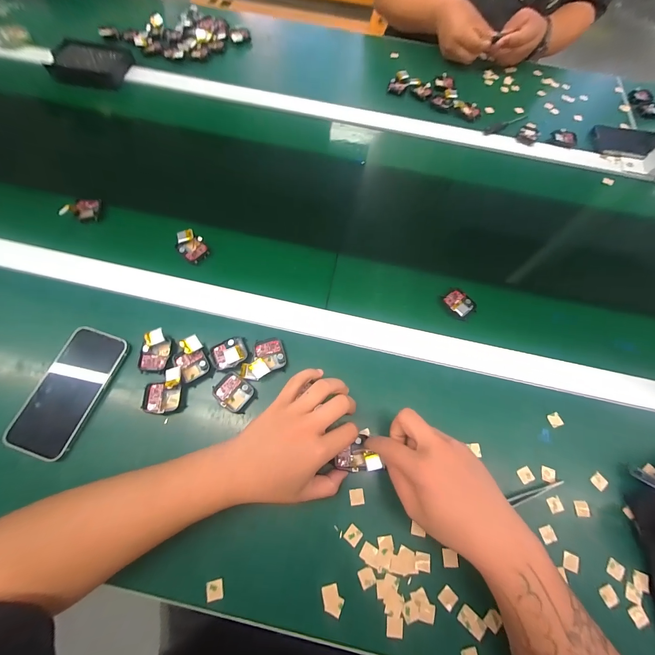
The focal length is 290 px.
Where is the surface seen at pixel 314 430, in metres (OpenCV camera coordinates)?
(-0.013, 0.099, 0.282)

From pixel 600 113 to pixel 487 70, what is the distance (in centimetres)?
25.6

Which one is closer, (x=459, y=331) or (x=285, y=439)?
(x=285, y=439)

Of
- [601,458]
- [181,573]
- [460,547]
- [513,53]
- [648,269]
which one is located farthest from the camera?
[648,269]

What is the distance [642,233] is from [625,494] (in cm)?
62.3

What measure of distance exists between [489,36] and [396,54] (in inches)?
7.51

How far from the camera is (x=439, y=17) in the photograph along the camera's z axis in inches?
24.57

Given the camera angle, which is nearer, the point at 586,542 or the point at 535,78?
the point at 586,542

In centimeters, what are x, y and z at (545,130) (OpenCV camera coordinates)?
(42.7, -38.5, 57.2)

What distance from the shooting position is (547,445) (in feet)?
1.16

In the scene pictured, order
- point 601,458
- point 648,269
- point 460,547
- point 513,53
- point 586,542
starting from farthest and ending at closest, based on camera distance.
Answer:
point 648,269, point 513,53, point 601,458, point 586,542, point 460,547

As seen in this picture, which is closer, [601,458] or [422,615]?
[422,615]

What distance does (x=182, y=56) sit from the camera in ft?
1.94

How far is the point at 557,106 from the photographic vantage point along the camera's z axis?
0.62 meters

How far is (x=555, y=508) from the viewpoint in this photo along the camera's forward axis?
0.33 m

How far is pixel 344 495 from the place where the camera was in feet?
1.06

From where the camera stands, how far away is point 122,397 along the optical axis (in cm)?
35.5

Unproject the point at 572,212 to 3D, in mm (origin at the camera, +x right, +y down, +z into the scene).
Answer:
(589, -278, 703)

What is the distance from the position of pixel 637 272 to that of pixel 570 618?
0.82 m

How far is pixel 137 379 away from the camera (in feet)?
1.18

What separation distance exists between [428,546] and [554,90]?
92.0cm

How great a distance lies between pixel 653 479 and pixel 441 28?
882 millimetres

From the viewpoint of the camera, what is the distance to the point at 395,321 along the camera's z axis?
1.377ft
